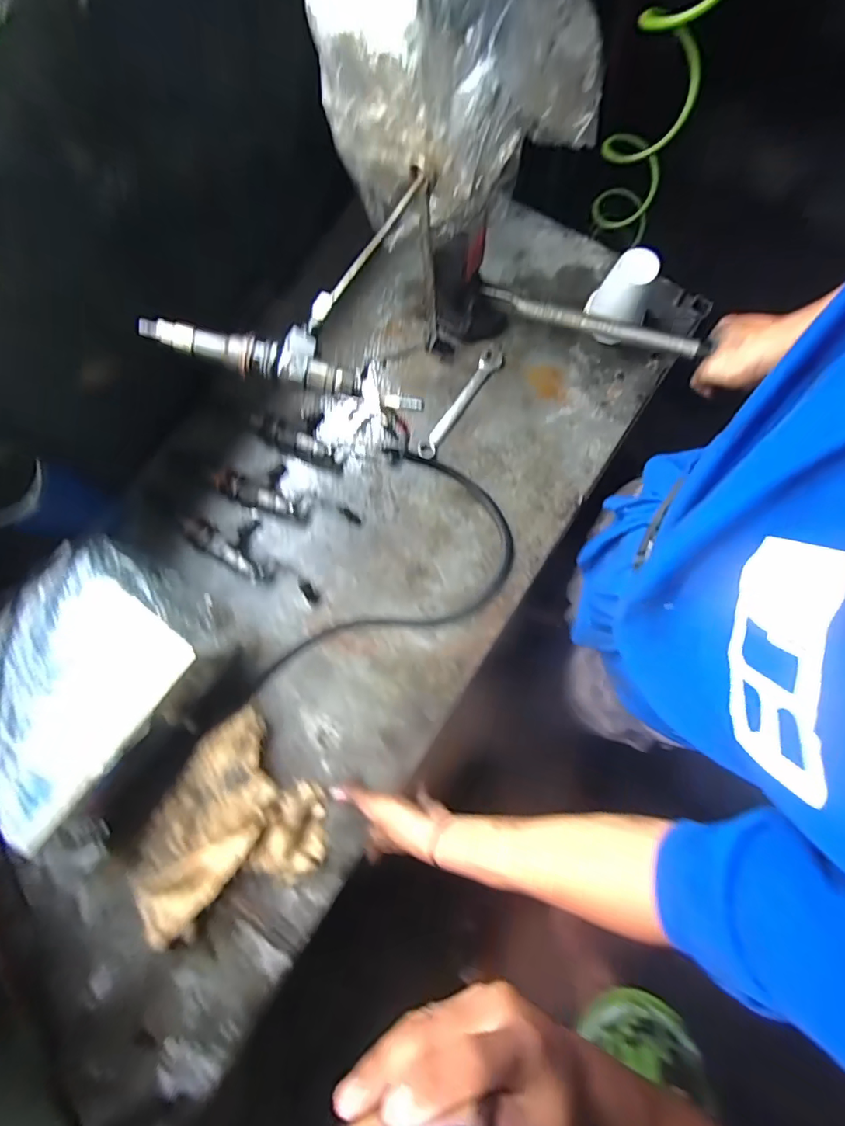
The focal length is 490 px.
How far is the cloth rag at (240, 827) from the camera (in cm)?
55.8
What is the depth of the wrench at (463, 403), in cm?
65.5
